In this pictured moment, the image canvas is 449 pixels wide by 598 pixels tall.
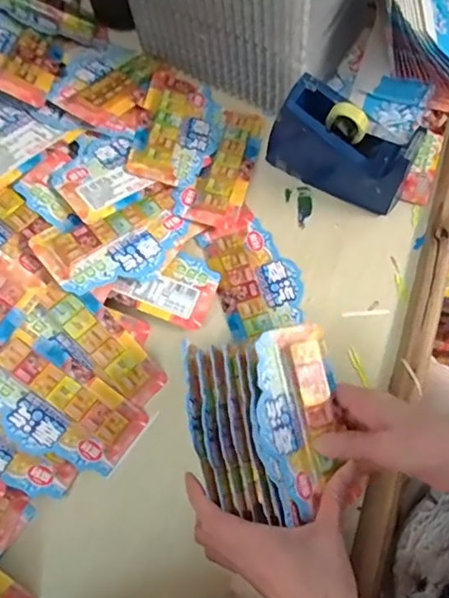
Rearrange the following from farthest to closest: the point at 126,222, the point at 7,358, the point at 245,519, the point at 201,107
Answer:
the point at 201,107 → the point at 126,222 → the point at 7,358 → the point at 245,519

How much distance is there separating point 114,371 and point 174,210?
0.165 m

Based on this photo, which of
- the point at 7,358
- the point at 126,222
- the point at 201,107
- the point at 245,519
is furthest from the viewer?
the point at 201,107

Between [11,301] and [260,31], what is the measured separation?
31.4 cm

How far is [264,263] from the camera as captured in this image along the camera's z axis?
0.494 m

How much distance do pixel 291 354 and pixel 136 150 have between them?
0.814ft

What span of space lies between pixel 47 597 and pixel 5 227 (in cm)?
30.7

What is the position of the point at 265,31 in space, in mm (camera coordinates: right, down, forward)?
(37, -232, 451)

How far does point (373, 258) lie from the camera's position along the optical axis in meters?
0.491

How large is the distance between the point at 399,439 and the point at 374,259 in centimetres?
19.6

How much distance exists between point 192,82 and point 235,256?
0.697 feet

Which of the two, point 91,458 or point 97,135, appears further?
point 97,135

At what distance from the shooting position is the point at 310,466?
392 mm

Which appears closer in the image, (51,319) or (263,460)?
(263,460)

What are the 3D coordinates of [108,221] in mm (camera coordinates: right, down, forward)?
(-103, -69, 463)

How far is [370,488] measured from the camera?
0.419m

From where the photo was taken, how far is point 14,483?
0.419 meters

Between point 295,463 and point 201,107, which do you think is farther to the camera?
point 201,107

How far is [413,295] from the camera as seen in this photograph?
1.556 ft

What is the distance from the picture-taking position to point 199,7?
0.471m

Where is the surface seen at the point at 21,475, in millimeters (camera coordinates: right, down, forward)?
(-165, 145, 421)

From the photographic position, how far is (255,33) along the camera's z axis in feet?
1.503

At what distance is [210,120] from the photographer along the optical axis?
54.5 centimetres
